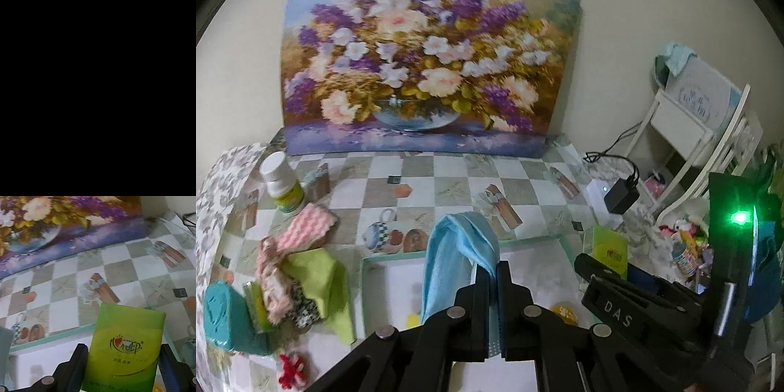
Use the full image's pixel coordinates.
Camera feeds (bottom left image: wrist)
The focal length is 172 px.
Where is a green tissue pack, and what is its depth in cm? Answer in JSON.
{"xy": [124, 353], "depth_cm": 10.3}
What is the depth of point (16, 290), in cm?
38.0
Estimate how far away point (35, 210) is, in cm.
33.0
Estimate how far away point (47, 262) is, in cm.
42.3
